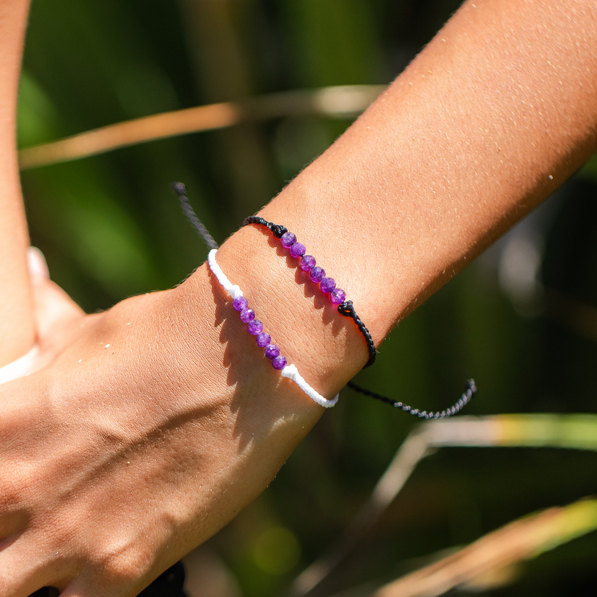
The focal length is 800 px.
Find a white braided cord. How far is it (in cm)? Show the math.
Position in the image: (288, 368)
Edges: (207, 256), (325, 408)
Span in the image = sqrt((325 - 207)**2 + (408 - 256)**2) = 192 px
True span ~ 5.3 cm
Depth = focal length * true span / span in the image = 800 * 5.3 / 192 = 22.1 cm
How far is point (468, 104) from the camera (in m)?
0.220
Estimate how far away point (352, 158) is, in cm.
22.6
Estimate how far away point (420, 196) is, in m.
0.222
